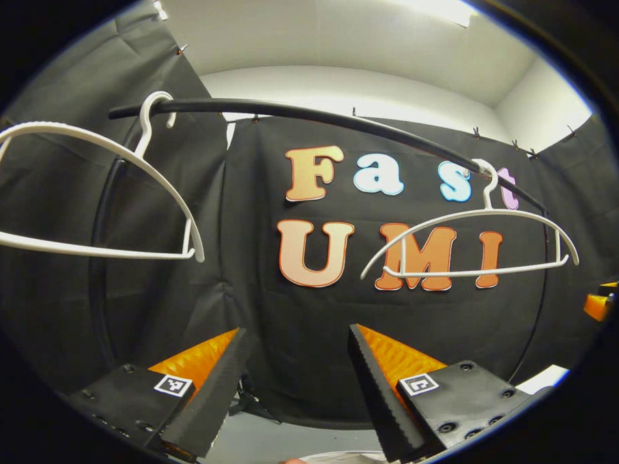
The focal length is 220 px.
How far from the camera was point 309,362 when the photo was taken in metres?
0.80

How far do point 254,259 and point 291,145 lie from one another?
2.056 feet

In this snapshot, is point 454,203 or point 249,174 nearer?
point 454,203

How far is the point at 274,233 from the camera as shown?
0.92 m

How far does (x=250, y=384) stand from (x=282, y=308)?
1.760 feet

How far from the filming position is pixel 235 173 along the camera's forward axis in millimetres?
953

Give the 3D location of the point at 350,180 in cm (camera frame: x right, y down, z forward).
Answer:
(17.4, -24.6, 88.7)

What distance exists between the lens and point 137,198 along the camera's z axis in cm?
47.3

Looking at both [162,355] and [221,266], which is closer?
[162,355]

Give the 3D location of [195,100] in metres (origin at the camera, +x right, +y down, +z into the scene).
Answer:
(-0.115, -0.154, 0.163)

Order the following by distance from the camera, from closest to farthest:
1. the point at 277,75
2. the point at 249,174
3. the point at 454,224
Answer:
the point at 454,224
the point at 249,174
the point at 277,75

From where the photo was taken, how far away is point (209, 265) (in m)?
0.84

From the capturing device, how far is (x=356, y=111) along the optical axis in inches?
39.98

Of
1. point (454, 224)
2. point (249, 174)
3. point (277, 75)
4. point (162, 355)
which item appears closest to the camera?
point (162, 355)

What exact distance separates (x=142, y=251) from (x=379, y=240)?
82.4 centimetres

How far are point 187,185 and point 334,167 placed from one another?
613 mm

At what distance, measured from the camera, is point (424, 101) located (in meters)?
1.12

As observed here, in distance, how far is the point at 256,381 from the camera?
830mm

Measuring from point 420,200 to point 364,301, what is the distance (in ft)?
1.67

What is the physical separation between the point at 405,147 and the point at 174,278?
1139mm

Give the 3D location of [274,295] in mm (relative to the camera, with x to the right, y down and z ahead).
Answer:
(-144, 302, 876)

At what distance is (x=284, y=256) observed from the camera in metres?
0.89

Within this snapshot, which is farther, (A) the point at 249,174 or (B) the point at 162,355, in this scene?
(A) the point at 249,174
